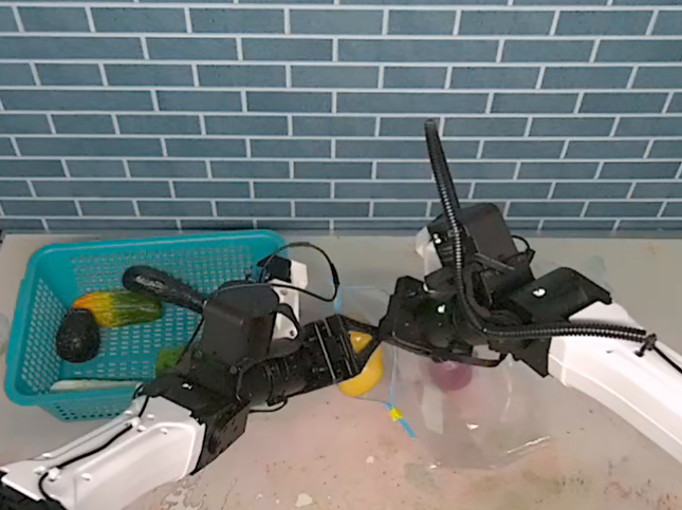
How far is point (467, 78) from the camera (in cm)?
105.0
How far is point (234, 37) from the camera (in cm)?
99.7
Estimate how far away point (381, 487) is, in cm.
96.7
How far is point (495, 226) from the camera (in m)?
0.669
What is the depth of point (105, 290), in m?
1.113
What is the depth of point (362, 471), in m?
0.977
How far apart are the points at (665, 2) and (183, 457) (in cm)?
81.0
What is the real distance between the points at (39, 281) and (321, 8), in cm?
51.9
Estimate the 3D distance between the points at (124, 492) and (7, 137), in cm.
75.1
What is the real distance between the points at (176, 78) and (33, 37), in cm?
18.5
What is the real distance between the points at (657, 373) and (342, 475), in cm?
50.2
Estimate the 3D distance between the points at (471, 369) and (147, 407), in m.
0.510
